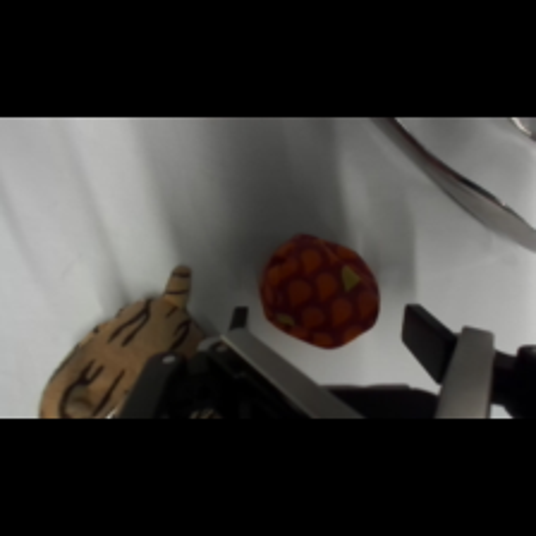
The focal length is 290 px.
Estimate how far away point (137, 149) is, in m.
0.163
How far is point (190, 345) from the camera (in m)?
0.160
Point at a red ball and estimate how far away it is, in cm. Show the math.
Location: (319, 290)
Opposite edges: (266, 265), (375, 319)
Span in the image = sqrt((375 - 266)^2 + (319 - 265)^2) = 122 px
Physical span: about 6.5 cm
Distance from the camera = focal length * physical span / span in the image = 290 * 6.5 / 122 = 15.5 cm
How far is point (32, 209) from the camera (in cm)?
16.9
